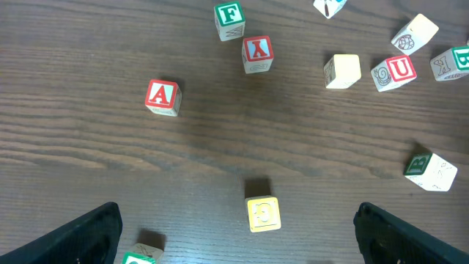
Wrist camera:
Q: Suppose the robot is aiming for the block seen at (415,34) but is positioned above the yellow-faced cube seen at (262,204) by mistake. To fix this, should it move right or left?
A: right
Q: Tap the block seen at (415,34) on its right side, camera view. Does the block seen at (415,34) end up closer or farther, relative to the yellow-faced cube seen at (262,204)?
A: closer
